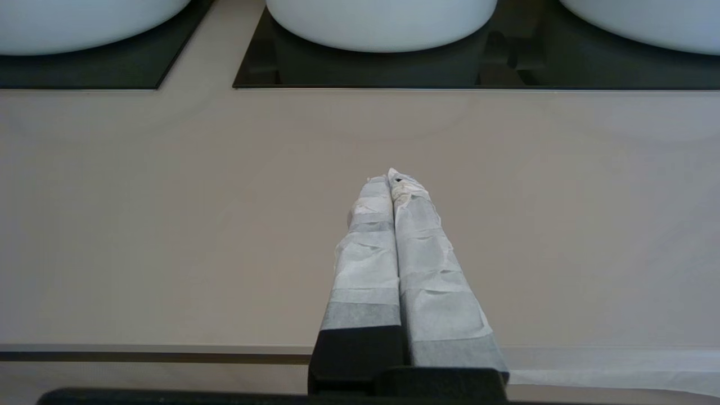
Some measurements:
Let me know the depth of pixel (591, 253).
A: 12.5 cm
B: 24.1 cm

B

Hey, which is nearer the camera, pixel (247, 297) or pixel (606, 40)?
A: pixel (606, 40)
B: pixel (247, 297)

B

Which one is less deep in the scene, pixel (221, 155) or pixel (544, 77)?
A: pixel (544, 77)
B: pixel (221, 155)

B

